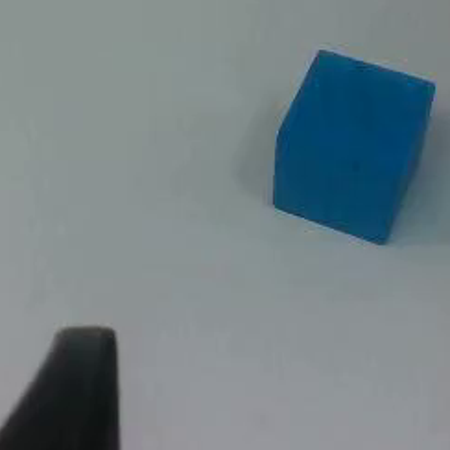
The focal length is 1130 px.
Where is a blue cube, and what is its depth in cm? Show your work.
Pixel: (356, 118)
Endpoints: (322, 224), (374, 67)
Apparent size = √((374 − 322)² + (224 − 67)²) = 165 px
Actual size ≈ 6.7 cm
Distance from the camera = focal length × actual size ÷ apparent size = 1130 × 6.7 ÷ 165 = 45.9 cm
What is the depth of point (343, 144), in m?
0.429
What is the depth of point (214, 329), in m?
0.436
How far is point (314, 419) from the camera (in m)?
0.412
